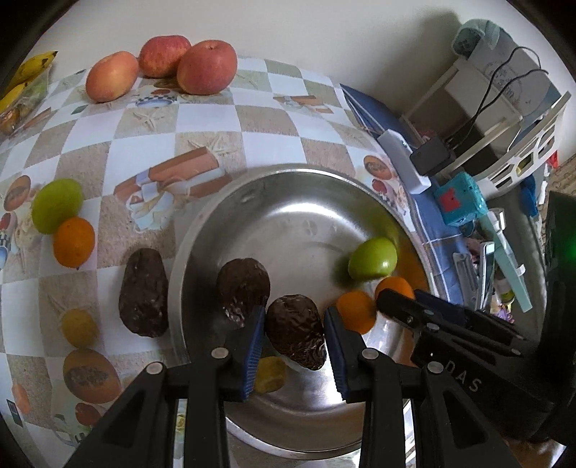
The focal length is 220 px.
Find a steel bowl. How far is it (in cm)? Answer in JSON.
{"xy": [298, 220], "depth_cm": 19.4}
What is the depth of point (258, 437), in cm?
9.3
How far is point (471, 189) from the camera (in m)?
0.28
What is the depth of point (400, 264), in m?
0.22
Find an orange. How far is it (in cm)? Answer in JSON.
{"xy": [356, 307], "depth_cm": 15.3}
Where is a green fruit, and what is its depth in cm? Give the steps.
Location: (374, 259)
Endpoints: (367, 240), (376, 278)
Apparent span = √((376 - 367)² + (278 - 240)²) = 39 px
True span ≈ 3.3 cm
Depth = focal length × true span / apparent span = 220 × 3.3 / 39 = 18.6 cm
